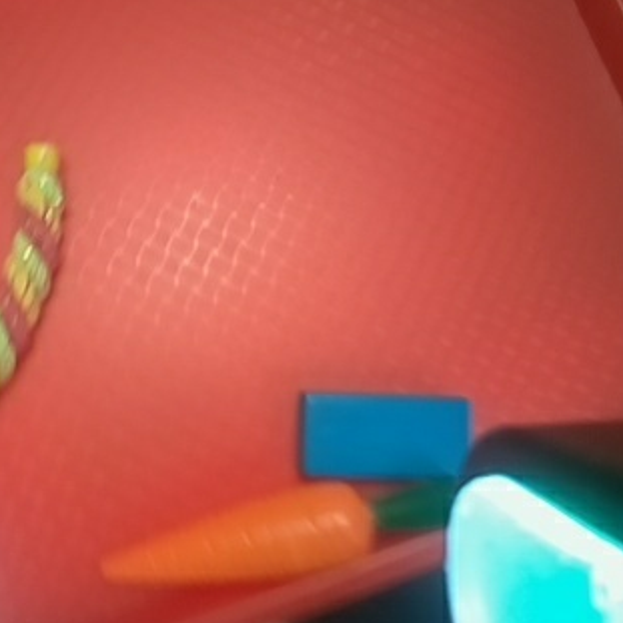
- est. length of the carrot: 4 in
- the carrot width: 1 in
